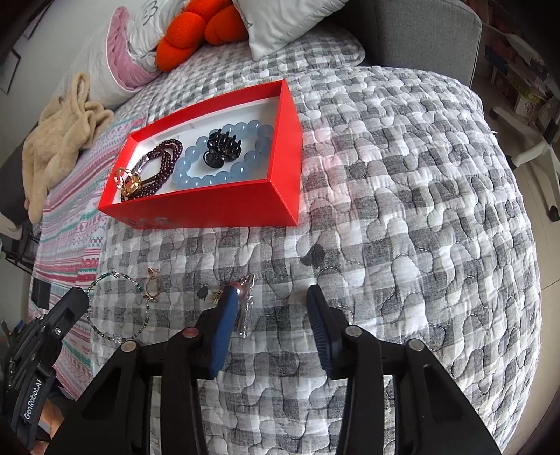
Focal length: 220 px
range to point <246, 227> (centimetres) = 16.1
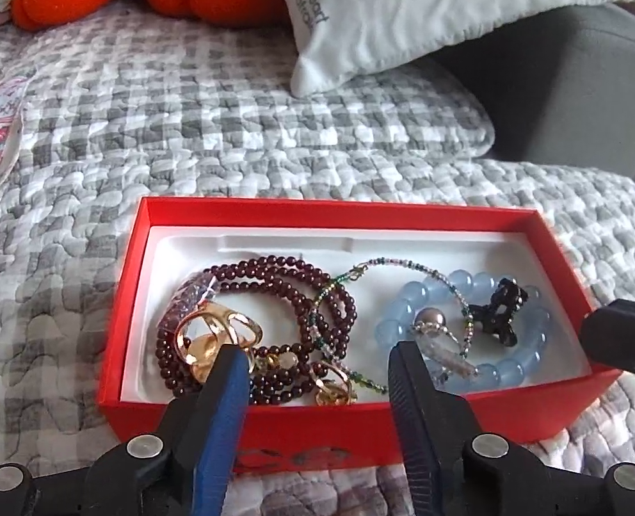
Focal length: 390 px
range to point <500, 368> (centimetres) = 16.3
